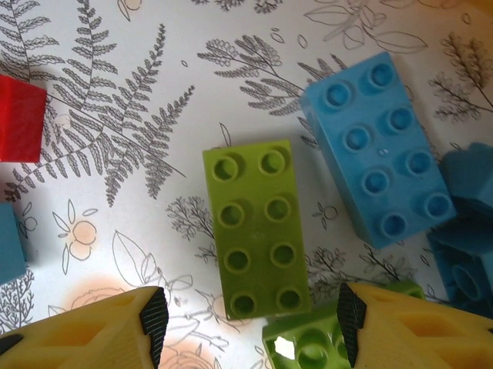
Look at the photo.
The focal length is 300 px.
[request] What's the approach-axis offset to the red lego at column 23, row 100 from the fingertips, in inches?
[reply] 2 inches
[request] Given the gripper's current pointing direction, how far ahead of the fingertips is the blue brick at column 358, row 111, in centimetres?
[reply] 3 centimetres
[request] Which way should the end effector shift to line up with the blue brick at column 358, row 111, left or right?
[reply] right
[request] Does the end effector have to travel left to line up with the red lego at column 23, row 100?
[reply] yes
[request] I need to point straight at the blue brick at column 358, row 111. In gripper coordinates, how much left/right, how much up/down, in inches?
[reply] 1 inch right; 2 inches up
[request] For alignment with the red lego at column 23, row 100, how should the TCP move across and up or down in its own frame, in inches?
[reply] 3 inches left / 2 inches up
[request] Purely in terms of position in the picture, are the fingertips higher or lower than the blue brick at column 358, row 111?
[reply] lower
